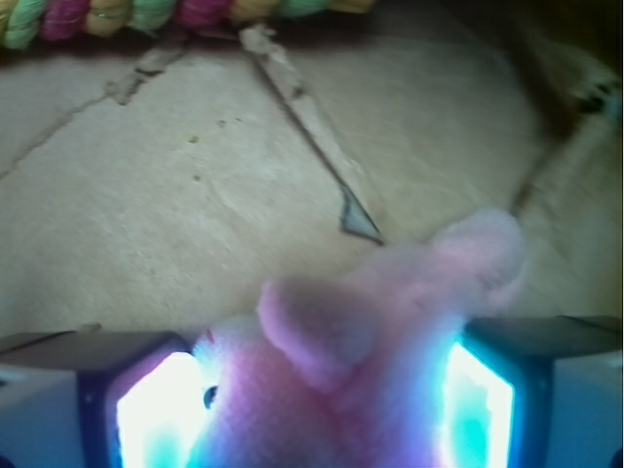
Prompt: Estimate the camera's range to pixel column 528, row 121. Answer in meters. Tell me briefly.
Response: The distance between the lens and pixel column 528, row 121 is 0.075 meters.

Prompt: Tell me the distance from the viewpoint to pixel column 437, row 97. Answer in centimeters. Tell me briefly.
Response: From the viewpoint of this photo, pixel column 437, row 97 is 7.5 centimeters away.

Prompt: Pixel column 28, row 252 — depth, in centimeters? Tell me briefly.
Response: Pixel column 28, row 252 has a depth from the camera of 6.5 centimeters.

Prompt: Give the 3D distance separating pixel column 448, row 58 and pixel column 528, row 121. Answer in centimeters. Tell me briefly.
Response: The estimated distance from pixel column 528, row 121 to pixel column 448, row 58 is 2.5 centimeters.

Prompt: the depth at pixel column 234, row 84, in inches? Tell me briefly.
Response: In camera coordinates, pixel column 234, row 84 has a depth of 2.8 inches.

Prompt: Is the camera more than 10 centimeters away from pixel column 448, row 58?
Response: No

